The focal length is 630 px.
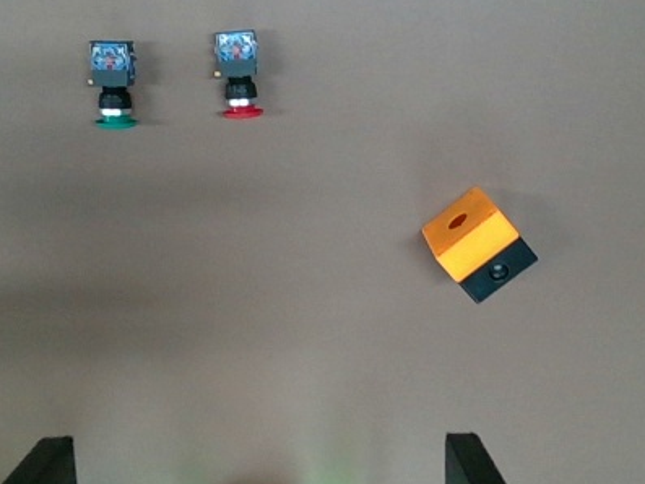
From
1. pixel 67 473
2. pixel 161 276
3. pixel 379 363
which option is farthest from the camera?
pixel 379 363

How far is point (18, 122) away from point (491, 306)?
0.517 m

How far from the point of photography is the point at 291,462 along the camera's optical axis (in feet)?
2.498

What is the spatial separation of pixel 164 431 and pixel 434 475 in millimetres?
329

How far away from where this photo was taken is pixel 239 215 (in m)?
0.634

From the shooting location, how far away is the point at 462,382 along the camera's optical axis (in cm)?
72.6

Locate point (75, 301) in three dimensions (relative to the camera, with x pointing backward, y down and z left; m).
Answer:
(-0.662, 0.063, 0.263)

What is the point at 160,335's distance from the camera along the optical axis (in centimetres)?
68.4

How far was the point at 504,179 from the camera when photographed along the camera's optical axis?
0.632 meters

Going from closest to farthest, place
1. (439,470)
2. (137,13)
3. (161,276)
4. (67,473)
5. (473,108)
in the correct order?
1. (67,473)
2. (137,13)
3. (473,108)
4. (161,276)
5. (439,470)

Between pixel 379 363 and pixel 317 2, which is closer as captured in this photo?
pixel 317 2

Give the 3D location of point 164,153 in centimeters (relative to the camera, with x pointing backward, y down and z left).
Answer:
(-60.5, -8.6, 15.4)

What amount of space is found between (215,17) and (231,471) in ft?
1.714

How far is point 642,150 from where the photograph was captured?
0.625 metres

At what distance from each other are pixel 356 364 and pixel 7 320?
1.256 feet

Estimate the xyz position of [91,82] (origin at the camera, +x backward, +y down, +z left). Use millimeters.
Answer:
(-548, -143, 206)

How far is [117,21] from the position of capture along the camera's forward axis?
0.555m

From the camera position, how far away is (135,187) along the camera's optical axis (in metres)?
0.617

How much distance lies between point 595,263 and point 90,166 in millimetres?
530

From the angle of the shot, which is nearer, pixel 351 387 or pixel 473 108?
pixel 473 108

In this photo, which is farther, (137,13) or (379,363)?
(379,363)

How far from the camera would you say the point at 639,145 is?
0.623m

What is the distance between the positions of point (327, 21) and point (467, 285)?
27.5 centimetres
